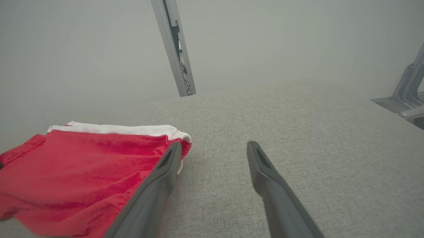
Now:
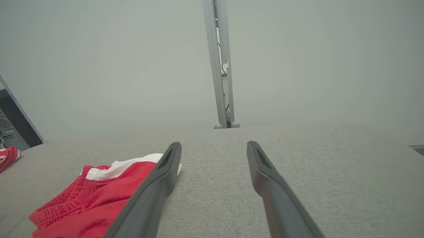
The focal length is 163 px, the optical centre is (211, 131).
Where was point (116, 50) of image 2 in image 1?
[42, 19]
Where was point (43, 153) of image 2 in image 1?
out of view
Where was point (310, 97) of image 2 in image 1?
[269, 59]
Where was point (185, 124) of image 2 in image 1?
[142, 101]
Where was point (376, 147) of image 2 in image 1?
[325, 95]
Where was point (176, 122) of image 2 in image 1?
[132, 100]
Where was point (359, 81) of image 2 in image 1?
[314, 39]
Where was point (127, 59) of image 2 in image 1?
[57, 29]
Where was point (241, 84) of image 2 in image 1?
[197, 50]
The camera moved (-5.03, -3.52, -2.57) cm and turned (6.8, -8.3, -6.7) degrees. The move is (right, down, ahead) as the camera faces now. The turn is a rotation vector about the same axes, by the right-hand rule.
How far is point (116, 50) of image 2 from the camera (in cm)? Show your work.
Same point in image 1: (42, 19)
Lens distortion: too large to triangulate
Estimated depth ≈ 61.8 cm
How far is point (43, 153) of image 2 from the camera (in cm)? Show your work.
Same point in image 1: out of view, so can't triangulate
Estimated depth ≈ 44.4 cm
